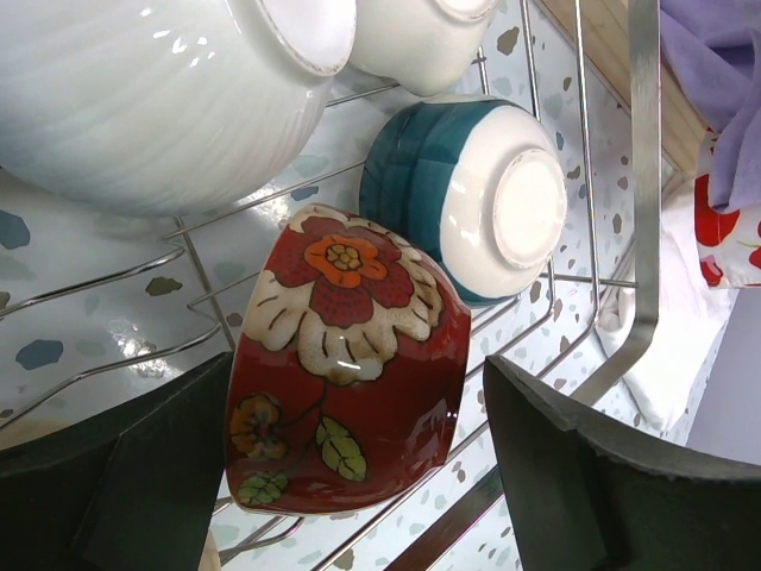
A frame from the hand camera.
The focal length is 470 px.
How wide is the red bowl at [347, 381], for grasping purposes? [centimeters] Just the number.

5.9

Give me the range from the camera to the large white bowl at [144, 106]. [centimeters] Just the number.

9.7

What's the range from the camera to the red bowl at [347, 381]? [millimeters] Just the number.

109

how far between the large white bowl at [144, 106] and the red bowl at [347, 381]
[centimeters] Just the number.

7.4

